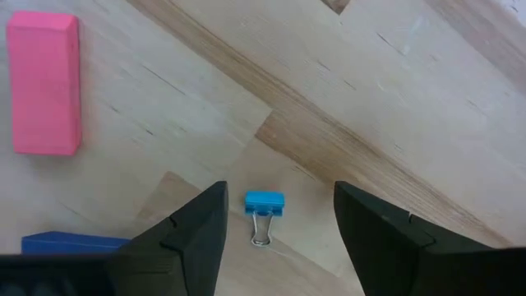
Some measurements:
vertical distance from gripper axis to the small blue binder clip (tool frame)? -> 3 millimeters down
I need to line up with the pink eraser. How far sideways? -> 85 millimeters to the left
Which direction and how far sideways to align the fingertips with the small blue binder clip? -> 10 millimeters to the left
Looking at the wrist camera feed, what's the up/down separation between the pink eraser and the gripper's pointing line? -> 60 millimeters up
